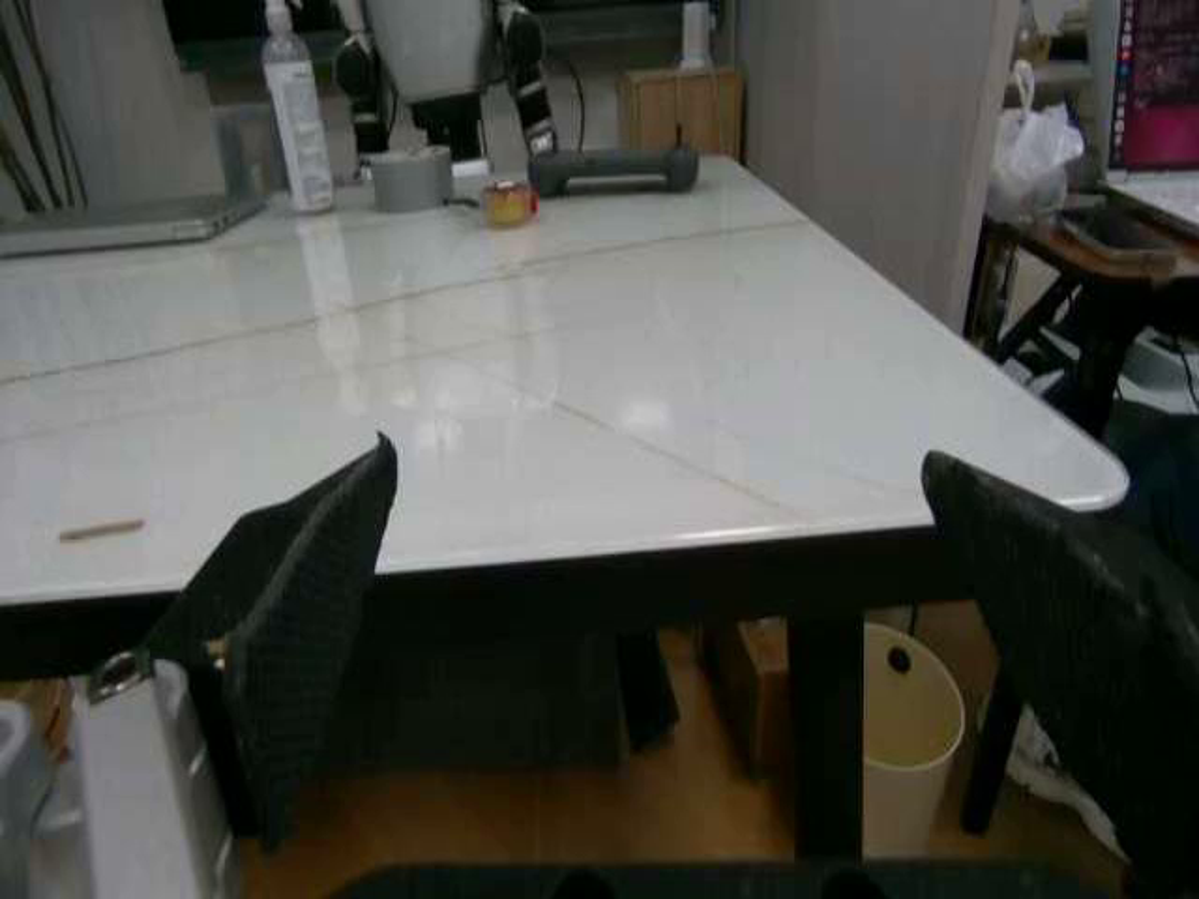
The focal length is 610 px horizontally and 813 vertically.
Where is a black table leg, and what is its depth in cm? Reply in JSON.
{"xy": [821, 647], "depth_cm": 37.0}
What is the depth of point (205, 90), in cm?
239.9
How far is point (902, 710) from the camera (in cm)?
101.3
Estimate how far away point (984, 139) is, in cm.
74.5
